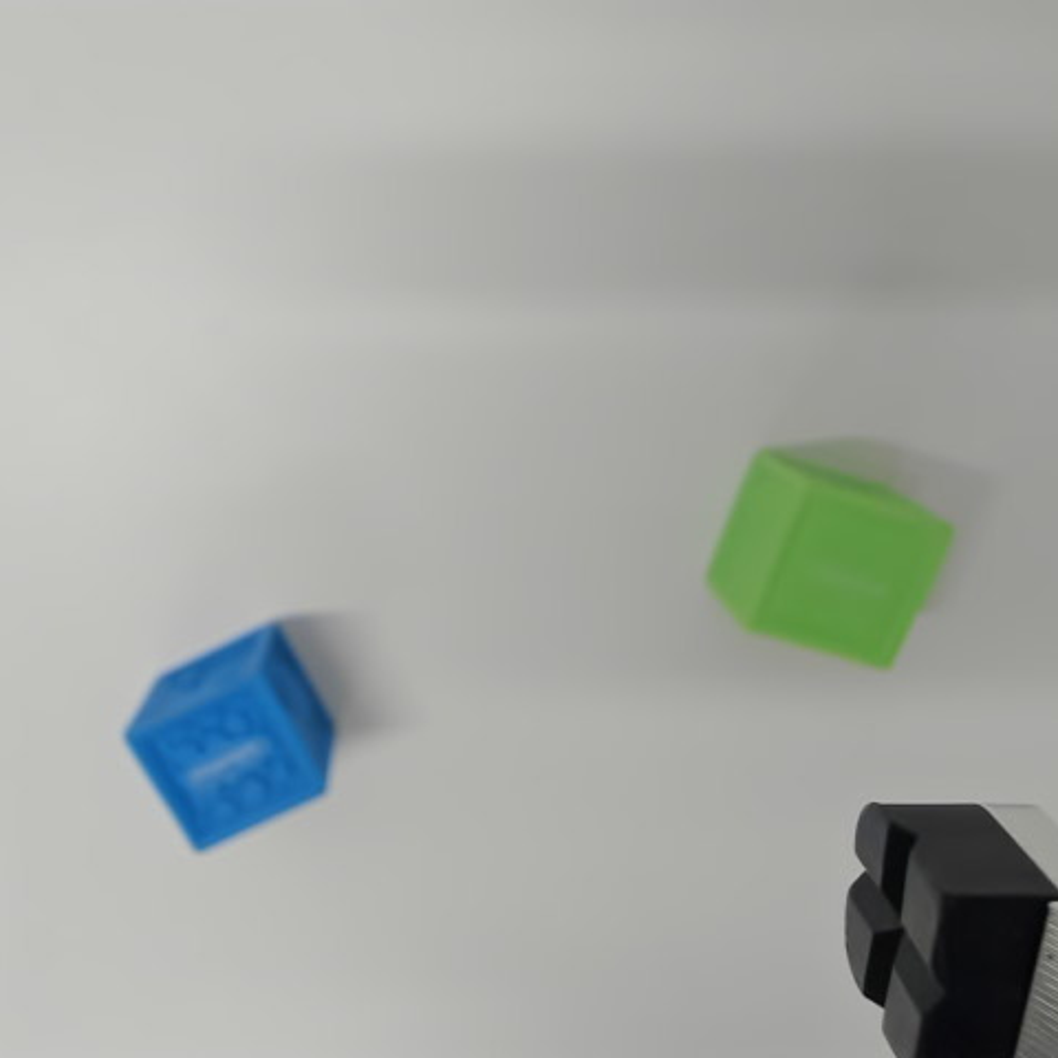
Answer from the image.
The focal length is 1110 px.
1. Any idea how wide the blue cube seen at <234, 732> is, in cm? Answer in a sentence.
Measured across, the blue cube seen at <234, 732> comes to 7.2 cm.
2. How far into the scene is the green cube seen at <827, 556>, counting from the camera, in cm? Answer in a sentence.
Judging by eye, the green cube seen at <827, 556> is 37.5 cm from the camera.
3. From where this photo was taken, how far away is the blue cube seen at <234, 732>, in cm? Answer in a sentence.
In this image, the depth of the blue cube seen at <234, 732> is roughly 39.3 cm.
